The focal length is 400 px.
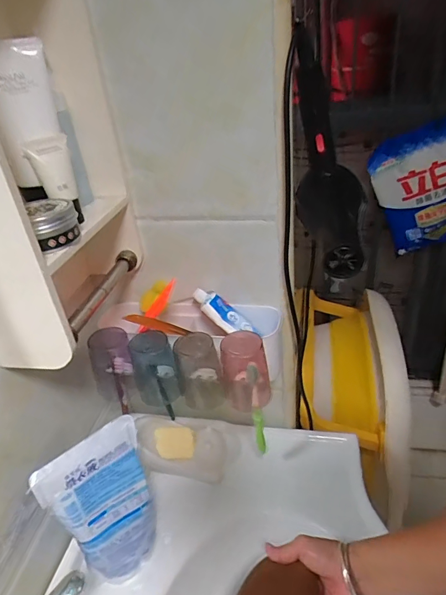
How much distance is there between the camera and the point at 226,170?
50.2 centimetres

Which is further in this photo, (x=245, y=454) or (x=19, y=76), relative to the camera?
(x=245, y=454)

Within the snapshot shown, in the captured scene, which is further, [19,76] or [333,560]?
[333,560]

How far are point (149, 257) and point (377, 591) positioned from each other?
0.500 meters

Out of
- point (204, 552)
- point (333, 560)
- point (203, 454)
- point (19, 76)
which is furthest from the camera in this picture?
point (203, 454)

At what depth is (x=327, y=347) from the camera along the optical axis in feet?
3.573

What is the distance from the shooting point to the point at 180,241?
0.577m

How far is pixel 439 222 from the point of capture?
1.069m

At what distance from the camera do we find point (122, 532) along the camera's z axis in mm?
510

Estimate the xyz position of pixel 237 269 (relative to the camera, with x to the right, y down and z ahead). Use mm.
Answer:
(20, -40, 580)

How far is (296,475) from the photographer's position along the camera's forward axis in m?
0.663

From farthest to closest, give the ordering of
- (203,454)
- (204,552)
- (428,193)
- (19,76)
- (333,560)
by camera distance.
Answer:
(428,193)
(203,454)
(204,552)
(333,560)
(19,76)

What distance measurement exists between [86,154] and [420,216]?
88.4 centimetres

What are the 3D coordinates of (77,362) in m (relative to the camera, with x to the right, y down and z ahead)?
(-0.216, 0.096, 0.600)

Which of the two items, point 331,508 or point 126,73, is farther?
point 331,508

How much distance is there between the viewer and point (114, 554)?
1.687 ft

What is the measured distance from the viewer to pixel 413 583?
16.68 inches

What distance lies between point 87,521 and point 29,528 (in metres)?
0.076

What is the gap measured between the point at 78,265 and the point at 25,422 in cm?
23.6

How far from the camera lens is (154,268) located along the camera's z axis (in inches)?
24.01

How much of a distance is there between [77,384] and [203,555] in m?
0.306

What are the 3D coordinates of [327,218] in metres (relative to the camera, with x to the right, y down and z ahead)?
(0.160, -0.121, 0.617)

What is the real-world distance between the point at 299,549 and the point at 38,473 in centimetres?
32.1
